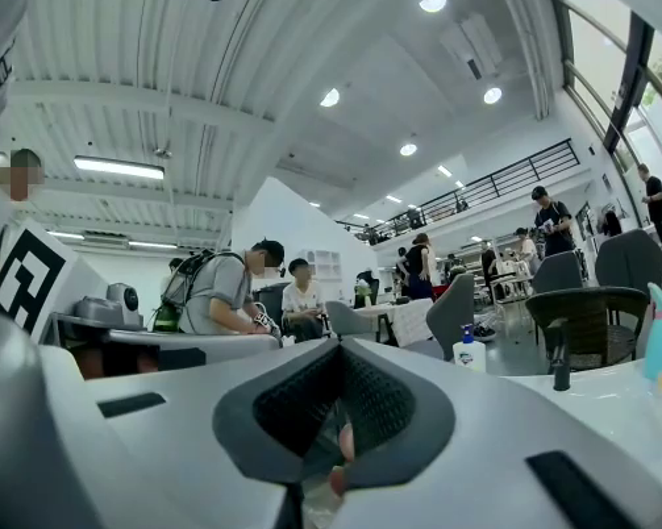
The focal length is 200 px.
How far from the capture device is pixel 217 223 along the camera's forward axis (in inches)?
154.11

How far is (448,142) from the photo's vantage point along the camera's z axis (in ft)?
15.124

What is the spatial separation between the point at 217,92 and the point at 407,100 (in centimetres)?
468.1

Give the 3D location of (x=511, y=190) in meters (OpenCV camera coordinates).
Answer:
(4.766, -1.880, 3.847)

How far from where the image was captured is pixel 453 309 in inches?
31.43

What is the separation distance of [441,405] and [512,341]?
2573 millimetres

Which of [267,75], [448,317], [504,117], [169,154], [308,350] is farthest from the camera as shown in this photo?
[504,117]

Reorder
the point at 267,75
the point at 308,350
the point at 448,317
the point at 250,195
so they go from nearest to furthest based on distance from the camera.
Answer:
the point at 308,350
the point at 448,317
the point at 267,75
the point at 250,195

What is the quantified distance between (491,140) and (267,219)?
6.203 metres

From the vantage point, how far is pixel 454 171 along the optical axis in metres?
5.070

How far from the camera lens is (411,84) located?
3364mm

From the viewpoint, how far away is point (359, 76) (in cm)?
323.6

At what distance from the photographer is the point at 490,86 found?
2.838 m

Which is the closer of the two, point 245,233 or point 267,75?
point 267,75

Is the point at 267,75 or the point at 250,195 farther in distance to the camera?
the point at 250,195

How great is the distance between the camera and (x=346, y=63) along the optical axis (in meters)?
1.000

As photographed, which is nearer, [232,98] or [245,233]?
[232,98]

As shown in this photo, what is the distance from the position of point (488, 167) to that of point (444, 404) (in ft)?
21.941

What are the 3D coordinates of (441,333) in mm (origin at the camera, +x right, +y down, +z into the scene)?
(474, 309, 774)

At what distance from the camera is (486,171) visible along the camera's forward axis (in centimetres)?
435.2

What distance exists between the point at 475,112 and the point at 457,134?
2.799 ft

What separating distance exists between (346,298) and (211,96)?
13.212ft

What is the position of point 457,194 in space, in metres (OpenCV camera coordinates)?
(3.804, -2.076, 5.071)
